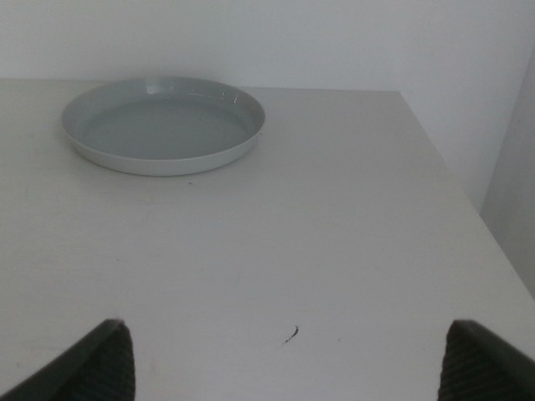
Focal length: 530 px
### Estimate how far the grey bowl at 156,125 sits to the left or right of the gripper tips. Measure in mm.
112 left

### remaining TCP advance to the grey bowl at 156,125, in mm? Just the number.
419

